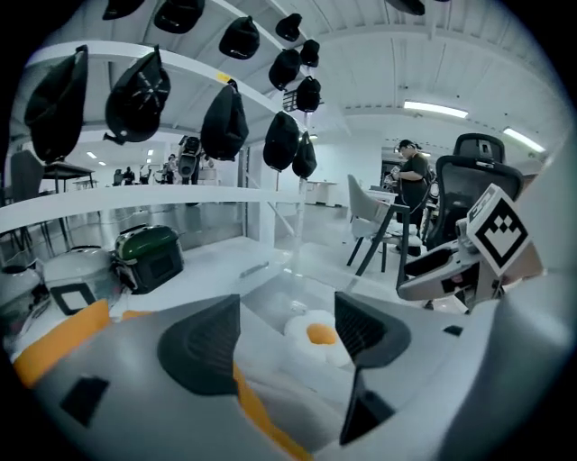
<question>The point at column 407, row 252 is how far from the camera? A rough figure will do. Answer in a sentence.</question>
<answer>Looking through the camera, the point at column 407, row 252 is about 62 centimeters away.</answer>
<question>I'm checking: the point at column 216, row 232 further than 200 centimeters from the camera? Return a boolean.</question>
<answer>false</answer>
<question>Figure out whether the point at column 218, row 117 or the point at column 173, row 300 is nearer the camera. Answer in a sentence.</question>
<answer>Between the point at column 173, row 300 and the point at column 218, row 117, the lens is nearest to the point at column 218, row 117.</answer>
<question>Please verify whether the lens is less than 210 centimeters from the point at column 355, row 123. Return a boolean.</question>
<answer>false</answer>
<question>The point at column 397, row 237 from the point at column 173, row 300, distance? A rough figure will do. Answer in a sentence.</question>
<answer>The distance from the point at column 397, row 237 to the point at column 173, row 300 is 112 centimeters.</answer>
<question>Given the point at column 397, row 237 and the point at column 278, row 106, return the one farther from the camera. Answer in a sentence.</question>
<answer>Of the point at column 397, row 237 and the point at column 278, row 106, the one sitting further away is the point at column 397, row 237.</answer>
